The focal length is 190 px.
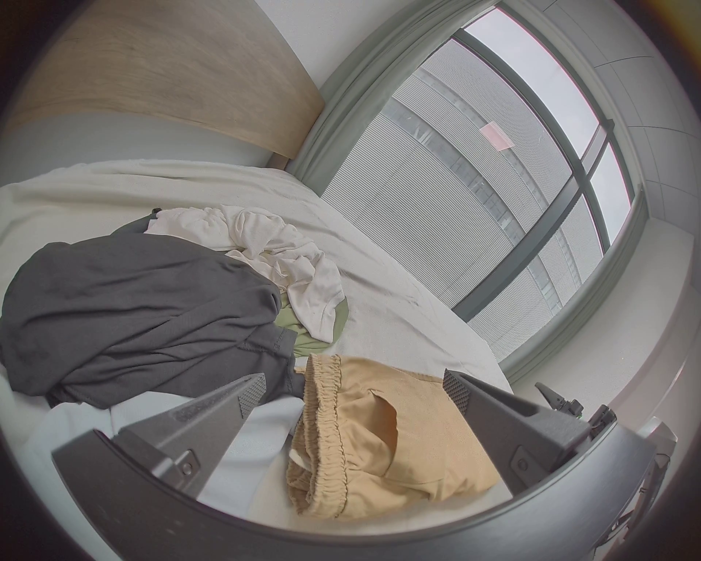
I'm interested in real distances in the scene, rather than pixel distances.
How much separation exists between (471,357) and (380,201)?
1.000 metres

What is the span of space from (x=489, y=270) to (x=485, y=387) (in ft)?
5.086

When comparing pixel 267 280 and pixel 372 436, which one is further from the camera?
pixel 267 280

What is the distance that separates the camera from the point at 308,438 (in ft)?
0.420

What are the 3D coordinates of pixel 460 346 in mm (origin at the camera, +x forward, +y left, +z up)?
(702, -467, -275)

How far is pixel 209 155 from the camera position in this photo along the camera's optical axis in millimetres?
520

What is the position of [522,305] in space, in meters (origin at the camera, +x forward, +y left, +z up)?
(1.214, -1.425, -0.205)

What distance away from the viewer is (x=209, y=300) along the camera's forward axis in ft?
0.485

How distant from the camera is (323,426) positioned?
13.6 cm

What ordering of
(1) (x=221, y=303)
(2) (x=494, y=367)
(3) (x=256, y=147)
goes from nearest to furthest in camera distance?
(1) (x=221, y=303) < (3) (x=256, y=147) < (2) (x=494, y=367)

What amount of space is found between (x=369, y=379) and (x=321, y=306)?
140 mm

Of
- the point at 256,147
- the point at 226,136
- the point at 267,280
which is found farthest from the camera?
the point at 256,147

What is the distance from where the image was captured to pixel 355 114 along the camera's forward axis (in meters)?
0.804

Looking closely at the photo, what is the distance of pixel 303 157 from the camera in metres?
0.951

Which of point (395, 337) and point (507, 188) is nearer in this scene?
point (395, 337)

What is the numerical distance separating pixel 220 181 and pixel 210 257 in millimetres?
388

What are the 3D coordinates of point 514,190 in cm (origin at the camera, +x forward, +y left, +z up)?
(97.9, -115.2, 63.5)

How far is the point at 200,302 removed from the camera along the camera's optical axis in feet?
0.462

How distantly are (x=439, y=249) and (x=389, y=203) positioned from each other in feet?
1.524

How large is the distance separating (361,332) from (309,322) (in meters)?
0.131

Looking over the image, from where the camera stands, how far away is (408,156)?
1.012 metres

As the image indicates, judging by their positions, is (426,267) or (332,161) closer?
(332,161)

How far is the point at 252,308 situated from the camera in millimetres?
181
